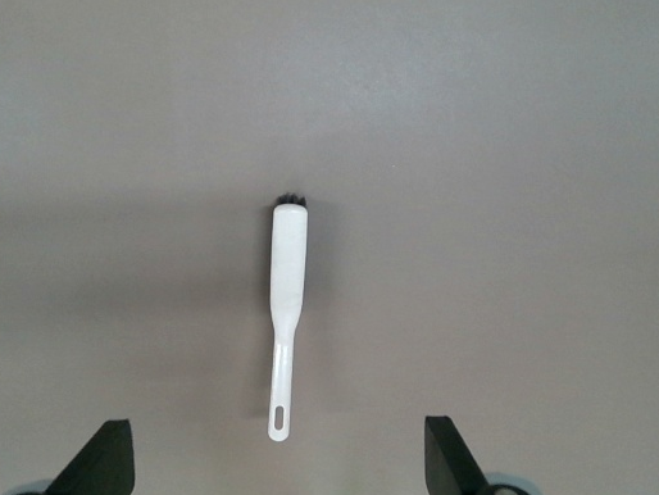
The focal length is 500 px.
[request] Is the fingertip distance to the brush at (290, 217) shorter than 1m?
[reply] yes
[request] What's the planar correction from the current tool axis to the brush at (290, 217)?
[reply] left 0.010m, up 0.045m
